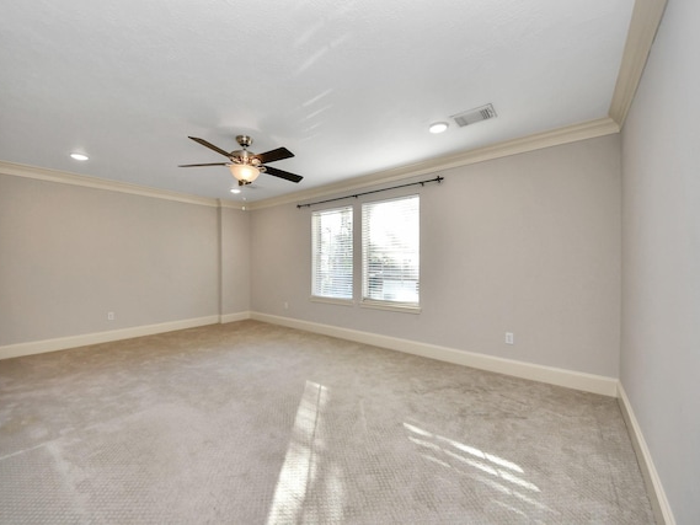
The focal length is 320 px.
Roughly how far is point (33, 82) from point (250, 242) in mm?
4572

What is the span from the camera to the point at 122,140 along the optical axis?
3.12 m

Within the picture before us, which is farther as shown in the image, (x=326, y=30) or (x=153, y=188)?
(x=153, y=188)

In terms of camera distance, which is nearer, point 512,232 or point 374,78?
point 374,78

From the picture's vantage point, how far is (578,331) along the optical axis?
3.09 metres

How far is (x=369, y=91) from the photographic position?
2.33m

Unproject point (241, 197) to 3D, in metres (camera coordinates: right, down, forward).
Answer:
(-2.07, -1.24, 5.93)

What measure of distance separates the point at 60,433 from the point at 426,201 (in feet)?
13.5

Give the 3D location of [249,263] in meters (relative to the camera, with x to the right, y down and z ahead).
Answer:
(-2.15, 0.03, 6.59)

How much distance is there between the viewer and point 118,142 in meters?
3.15

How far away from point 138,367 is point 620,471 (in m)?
4.36

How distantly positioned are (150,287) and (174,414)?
3405 mm

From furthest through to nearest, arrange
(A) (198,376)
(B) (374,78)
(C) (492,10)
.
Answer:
1. (A) (198,376)
2. (B) (374,78)
3. (C) (492,10)

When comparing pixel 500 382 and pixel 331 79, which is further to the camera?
pixel 500 382

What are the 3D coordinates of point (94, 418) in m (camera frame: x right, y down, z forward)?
(-2.01, 1.23, 2.39)

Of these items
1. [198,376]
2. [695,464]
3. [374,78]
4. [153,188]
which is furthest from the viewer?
[153,188]

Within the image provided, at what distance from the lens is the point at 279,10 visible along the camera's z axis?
62.2 inches

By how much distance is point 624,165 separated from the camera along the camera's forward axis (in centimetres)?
277

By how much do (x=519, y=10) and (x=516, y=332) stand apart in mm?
2830

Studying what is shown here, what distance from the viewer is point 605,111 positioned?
2.77 meters

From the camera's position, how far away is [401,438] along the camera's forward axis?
7.31 ft

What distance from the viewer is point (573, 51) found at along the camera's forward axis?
1966mm

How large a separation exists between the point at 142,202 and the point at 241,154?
3.23 meters
